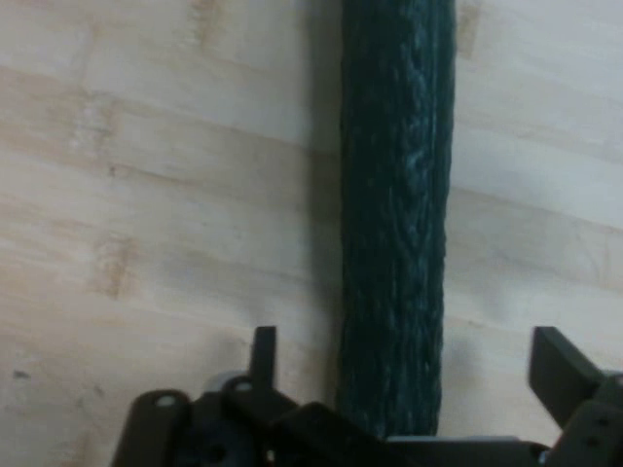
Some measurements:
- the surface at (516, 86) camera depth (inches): 8.9
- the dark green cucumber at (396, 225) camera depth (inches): 7.4
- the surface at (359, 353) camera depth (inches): 7.6
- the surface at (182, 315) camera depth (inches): 8.5
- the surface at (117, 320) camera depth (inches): 8.5
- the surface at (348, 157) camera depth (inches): 7.7
